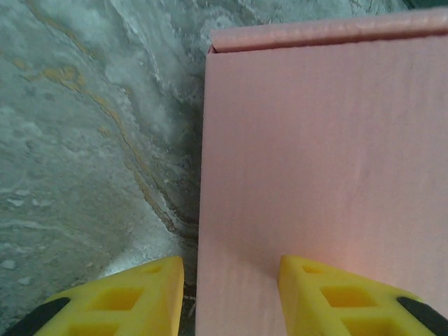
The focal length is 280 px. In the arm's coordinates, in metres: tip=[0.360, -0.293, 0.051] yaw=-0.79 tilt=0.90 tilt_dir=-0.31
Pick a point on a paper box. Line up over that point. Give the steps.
Paper box: pixel (322, 140)
Spot straight below the gripper: (212, 264)
Error right in the image ≈ 0.019 m
Error up in the image ≈ 0.045 m
Image right, in the arm's axes = (cos(yaw), sin(yaw)) = (cos(-0.79), sin(-0.79)) = (0.704, -0.710)
Image up, in the arm's axes = (-sin(yaw), cos(yaw)) = (0.710, 0.704)
Move = error right · image right + error up · image up = 0.019 · (0.704, -0.710) + 0.045 · (0.710, 0.704) = (0.045, 0.018) m
Goal = tip + move = (0.360, -0.293) + (0.045, 0.018) = (0.405, -0.275) m
Distance to move = √(0.045² + 0.018²) = 0.048 m
Lined up already (within 0.02 m)? 0.048 ≥ 0.02, so no
